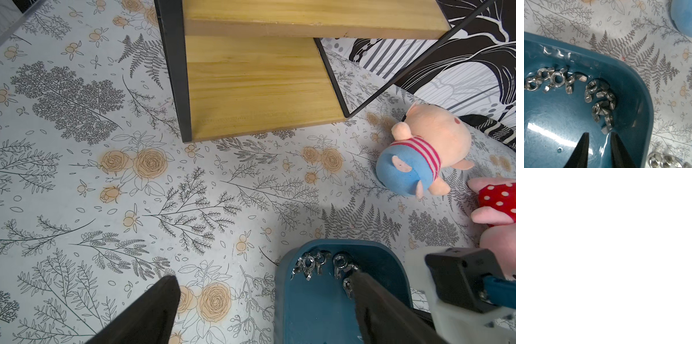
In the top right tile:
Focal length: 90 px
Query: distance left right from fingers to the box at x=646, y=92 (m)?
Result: Right 0.039 m
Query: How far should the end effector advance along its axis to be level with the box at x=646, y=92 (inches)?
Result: 0.3 in
